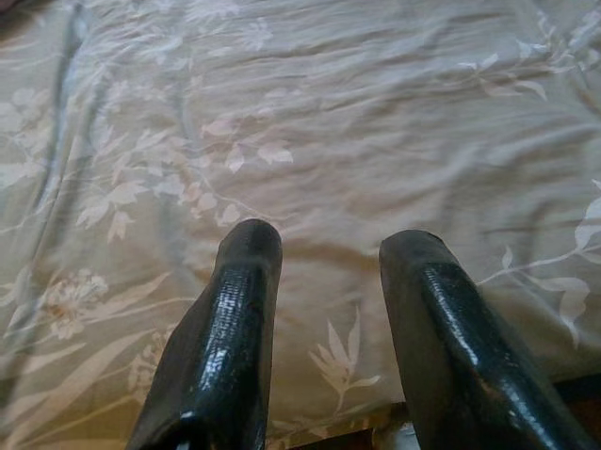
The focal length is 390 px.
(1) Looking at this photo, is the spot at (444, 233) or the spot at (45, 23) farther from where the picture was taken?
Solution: the spot at (45, 23)
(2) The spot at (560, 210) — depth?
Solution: approx. 31.9 cm
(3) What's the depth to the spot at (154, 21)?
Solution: approx. 52.6 cm
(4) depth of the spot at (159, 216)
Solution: approx. 35.3 cm
